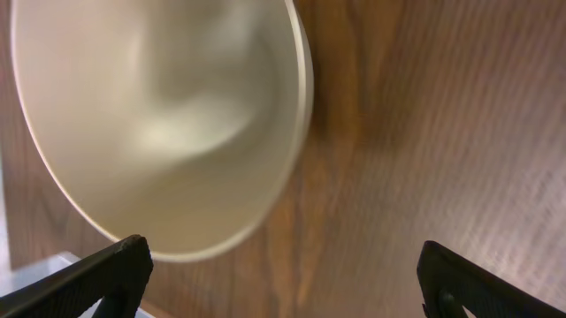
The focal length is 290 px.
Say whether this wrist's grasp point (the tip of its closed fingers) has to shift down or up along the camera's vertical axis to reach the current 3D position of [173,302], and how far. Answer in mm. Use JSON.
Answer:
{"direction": "down", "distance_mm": 92}

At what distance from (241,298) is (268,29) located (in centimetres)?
19.0

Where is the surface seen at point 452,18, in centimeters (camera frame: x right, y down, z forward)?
(7.9, -6.4, 13.0)

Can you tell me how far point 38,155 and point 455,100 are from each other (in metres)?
0.35

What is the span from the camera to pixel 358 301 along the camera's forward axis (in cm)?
18.1

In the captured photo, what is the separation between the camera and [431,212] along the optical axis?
0.15 meters

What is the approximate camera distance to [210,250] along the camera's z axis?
130 millimetres

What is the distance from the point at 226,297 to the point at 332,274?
92 millimetres

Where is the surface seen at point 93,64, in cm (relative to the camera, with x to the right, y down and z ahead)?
(-12.0, -6.0, 18.2)

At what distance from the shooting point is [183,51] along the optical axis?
0.19 meters

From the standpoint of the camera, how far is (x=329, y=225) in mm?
177

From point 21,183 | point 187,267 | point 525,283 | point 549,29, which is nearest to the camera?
point 549,29

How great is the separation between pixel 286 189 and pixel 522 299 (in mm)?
131

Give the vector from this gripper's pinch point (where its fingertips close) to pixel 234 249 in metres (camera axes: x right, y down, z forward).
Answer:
(-0.033, 0.032, 0.115)

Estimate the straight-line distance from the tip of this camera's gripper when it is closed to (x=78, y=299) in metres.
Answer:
0.06

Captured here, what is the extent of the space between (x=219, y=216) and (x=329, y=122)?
0.261 feet

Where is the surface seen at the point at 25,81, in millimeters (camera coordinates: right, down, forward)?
(-143, -43, 159)

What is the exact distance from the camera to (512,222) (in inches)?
5.48

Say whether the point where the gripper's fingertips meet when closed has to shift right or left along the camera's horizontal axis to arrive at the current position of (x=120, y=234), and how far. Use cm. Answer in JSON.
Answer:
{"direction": "left", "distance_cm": 8.6}

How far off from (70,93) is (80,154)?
0.126 ft

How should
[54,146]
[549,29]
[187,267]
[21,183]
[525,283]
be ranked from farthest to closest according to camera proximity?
[21,183] → [187,267] → [54,146] → [525,283] → [549,29]

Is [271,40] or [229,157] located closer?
[271,40]

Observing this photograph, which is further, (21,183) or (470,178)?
(21,183)

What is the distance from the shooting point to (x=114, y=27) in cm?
18.1

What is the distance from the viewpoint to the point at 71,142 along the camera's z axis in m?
0.18

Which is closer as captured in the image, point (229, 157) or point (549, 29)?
point (549, 29)

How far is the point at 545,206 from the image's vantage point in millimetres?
133
